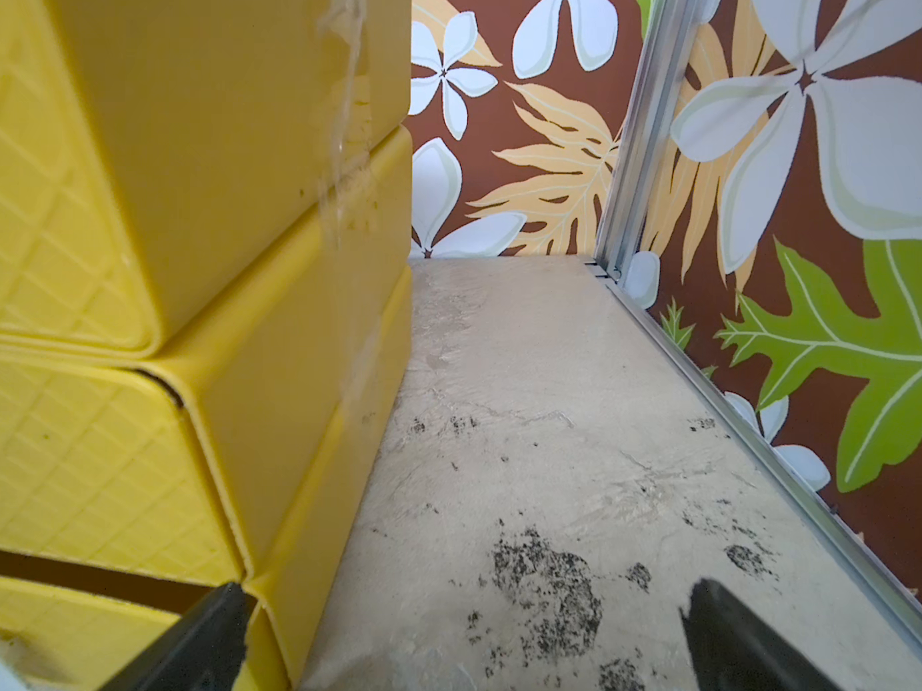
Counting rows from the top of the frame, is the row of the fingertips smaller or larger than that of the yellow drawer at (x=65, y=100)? larger
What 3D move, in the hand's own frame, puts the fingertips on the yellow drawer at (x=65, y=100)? 59 mm to the left, 89 mm up, 11 mm forward
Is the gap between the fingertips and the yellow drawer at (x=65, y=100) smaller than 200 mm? yes
